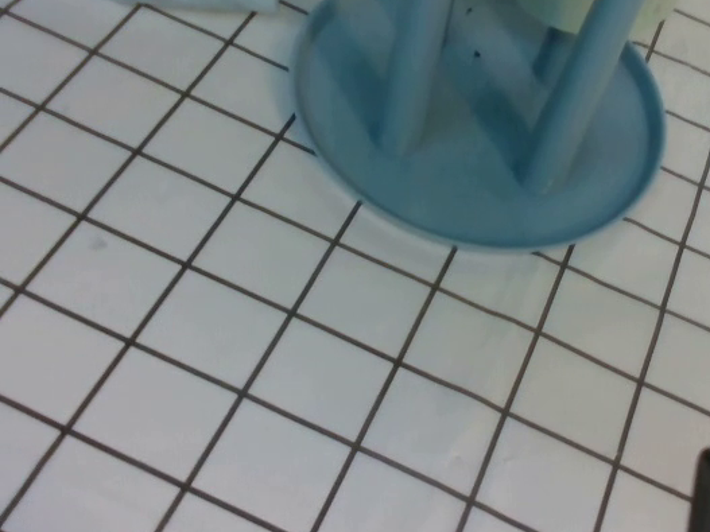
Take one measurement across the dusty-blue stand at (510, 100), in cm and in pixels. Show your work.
Real span ≈ 18.6 cm
Edges: (295, 81), (663, 115)
Span in the image = √((663 − 295)² + (115 − 81)²) = 370 px
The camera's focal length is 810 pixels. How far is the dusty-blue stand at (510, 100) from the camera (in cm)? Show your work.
Depth = focal length × real span / span in the image = 810 × 18.6 / 370 = 40.7 cm
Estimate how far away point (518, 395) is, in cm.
33.7
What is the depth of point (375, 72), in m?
0.411
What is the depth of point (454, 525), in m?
0.307
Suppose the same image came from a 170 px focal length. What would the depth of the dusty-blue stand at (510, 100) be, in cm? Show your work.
Depth = focal length × real span / span in the image = 170 × 18.6 / 370 = 8.5 cm
